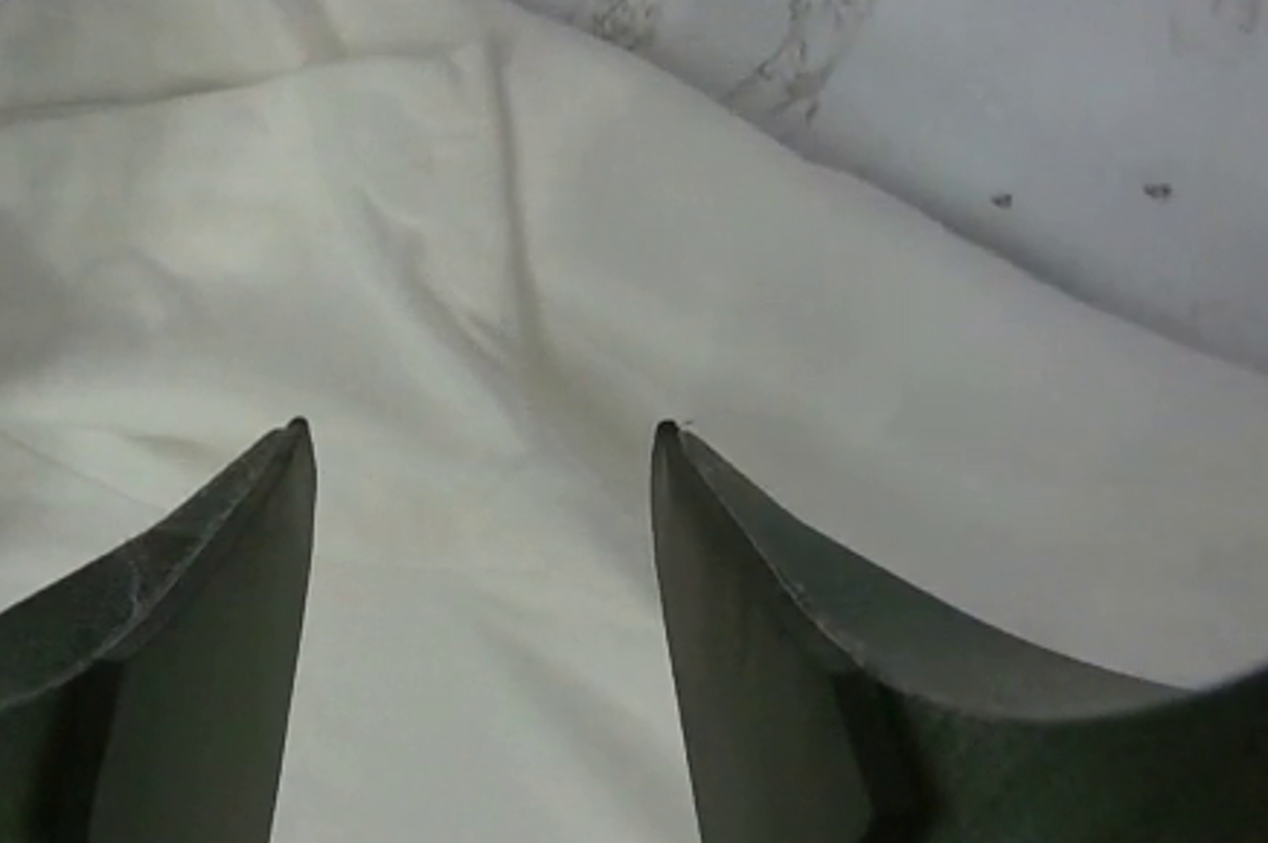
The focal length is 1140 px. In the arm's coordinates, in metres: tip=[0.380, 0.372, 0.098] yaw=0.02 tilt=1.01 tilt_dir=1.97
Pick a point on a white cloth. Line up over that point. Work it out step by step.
White cloth: at (271, 175)
Spot straight below the gripper: (697, 425)
Gap right in the picture ≈ -0.091 m
Gap up in the picture ≈ 0.053 m
Picture right, in the arm's axes = (cos(yaw), sin(yaw)) = (cos(0.02), sin(0.02)) = (1.000, 0.020)
Picture up, in the arm's axes = (-sin(yaw), cos(yaw)) = (-0.020, 1.000)
Move = gap right × picture right + gap up × picture up = -0.091 × (1.000, 0.020) + 0.053 × (-0.020, 1.000) = (-0.092, 0.051) m
Target = tip + move = (0.380, 0.372) + (-0.092, 0.051) = (0.288, 0.423) m
Distance to move = √((-0.092)² + 0.051²) = 0.105 m
Lined up before the move (within 0.02 m)? 0.105 ≥ 0.02, so no
